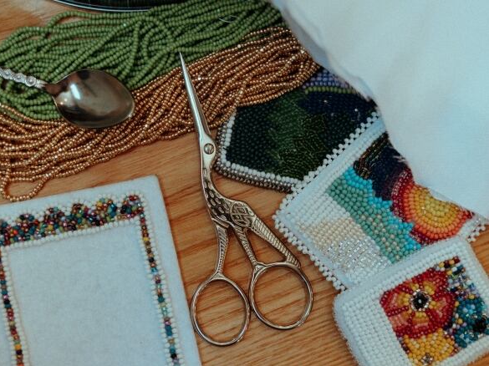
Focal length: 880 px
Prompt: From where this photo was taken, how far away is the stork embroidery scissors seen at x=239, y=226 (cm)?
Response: About 32 cm

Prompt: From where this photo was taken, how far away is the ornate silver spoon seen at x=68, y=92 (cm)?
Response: About 33 cm

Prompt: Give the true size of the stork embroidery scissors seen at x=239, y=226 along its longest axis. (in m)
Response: About 0.10 m

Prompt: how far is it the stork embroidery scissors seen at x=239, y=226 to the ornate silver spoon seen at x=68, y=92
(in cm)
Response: About 8 cm

